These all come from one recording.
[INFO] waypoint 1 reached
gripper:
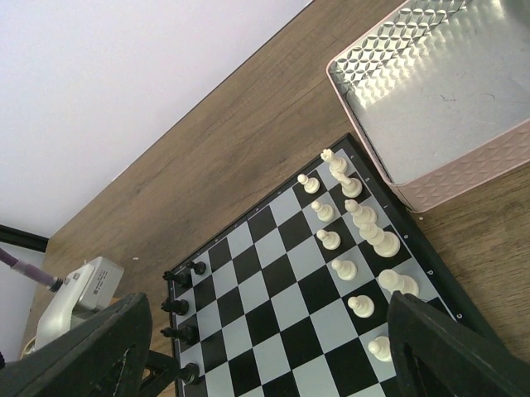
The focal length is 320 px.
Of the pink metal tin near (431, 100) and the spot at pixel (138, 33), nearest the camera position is the pink metal tin near (431, 100).
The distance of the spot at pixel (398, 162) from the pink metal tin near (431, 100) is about 6.6 cm.
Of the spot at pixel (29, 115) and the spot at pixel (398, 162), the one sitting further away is the spot at pixel (29, 115).
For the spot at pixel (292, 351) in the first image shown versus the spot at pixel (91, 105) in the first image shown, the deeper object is the spot at pixel (91, 105) in the first image shown.
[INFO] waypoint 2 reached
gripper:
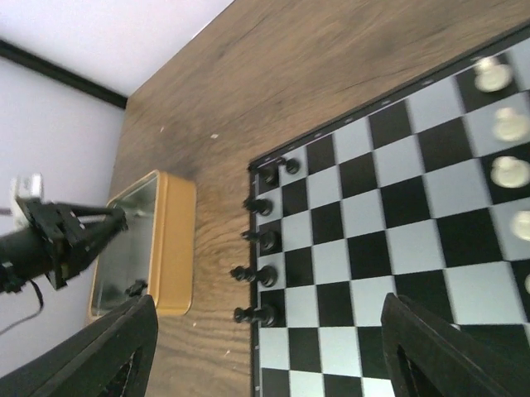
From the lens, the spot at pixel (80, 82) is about 75.6 cm away.
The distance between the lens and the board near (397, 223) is 22.1 cm.
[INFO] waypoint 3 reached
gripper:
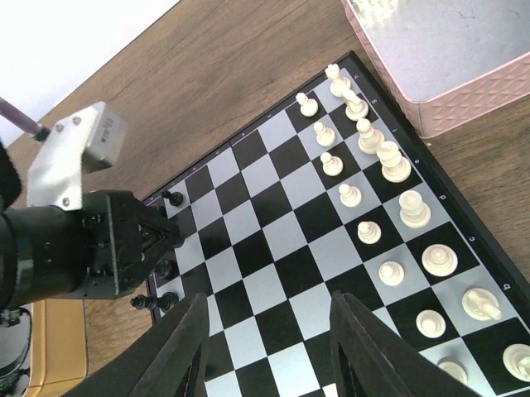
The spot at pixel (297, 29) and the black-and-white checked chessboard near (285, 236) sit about 23.0 cm from each other.
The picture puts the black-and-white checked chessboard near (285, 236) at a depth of 26.4 cm.
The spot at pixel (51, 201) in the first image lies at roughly 74.6 cm from the camera.
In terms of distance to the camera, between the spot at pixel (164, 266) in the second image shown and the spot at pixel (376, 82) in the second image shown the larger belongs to the spot at pixel (164, 266) in the second image shown.
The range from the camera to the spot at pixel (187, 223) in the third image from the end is 45.7 cm.
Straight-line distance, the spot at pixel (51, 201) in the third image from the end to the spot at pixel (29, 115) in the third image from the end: 24.4 cm.
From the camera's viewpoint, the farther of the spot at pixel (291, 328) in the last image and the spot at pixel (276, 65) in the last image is the spot at pixel (276, 65) in the last image.
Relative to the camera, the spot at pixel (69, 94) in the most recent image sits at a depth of 61.2 cm.
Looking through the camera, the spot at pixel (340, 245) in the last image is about 24.0 cm away.
